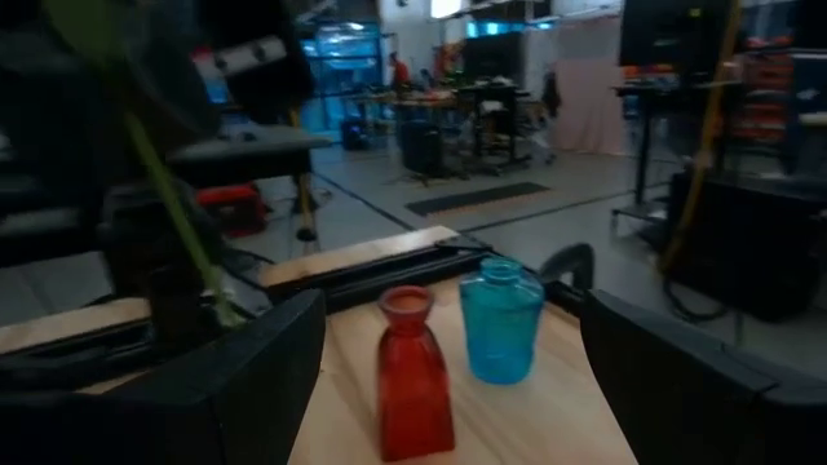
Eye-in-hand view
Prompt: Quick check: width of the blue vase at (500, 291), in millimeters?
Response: 59 mm

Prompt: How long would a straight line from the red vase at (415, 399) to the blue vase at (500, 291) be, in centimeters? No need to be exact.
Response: 11 cm

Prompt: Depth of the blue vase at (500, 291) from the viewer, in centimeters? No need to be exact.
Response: 33 cm

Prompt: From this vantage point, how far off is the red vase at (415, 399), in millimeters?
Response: 265 mm

